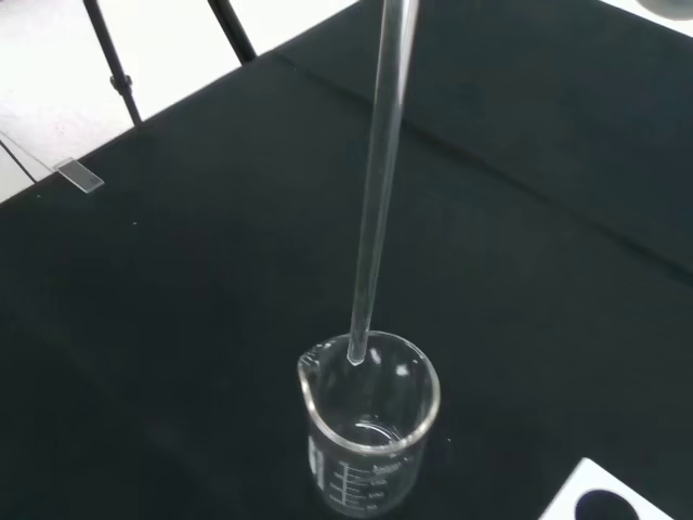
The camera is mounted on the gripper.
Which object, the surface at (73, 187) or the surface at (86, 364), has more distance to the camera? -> the surface at (73, 187)
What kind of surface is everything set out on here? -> Things are set out on a dark, black-looking tabletop or covering.
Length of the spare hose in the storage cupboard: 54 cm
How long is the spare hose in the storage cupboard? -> 54 cm
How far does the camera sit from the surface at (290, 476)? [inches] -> 15.6 inches
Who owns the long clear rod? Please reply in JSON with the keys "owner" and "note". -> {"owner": null, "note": "The photo can't show who owns the rod."}
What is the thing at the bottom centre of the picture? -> A clear glass beaker
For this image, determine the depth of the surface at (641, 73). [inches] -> 27.5 inches
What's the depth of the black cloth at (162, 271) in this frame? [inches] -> 19.6 inches
